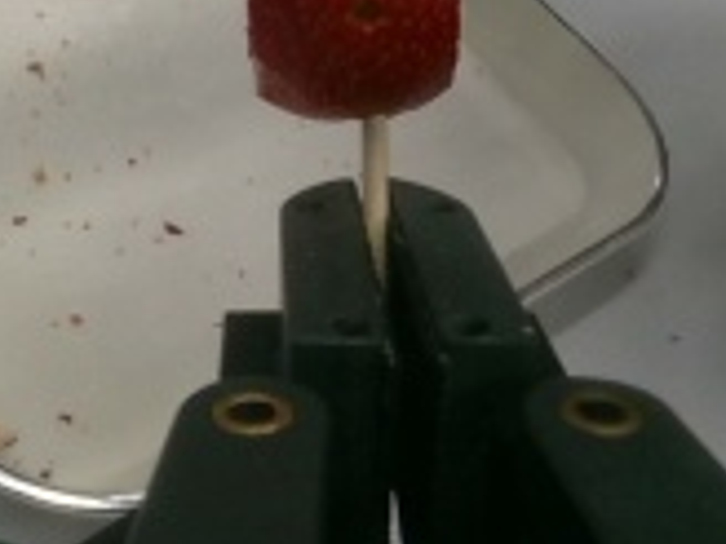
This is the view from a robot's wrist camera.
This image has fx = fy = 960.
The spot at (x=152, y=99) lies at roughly 0.18 meters from the camera.
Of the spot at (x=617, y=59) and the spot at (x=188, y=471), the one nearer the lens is the spot at (x=188, y=471).
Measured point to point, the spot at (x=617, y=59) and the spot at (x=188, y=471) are 0.20 meters apart.
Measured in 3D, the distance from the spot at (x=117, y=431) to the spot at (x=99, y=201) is 0.04 meters.
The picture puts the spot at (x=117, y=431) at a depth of 0.14 meters.
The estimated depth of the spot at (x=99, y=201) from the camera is 0.16 meters.
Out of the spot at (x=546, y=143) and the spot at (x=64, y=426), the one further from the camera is the spot at (x=546, y=143).
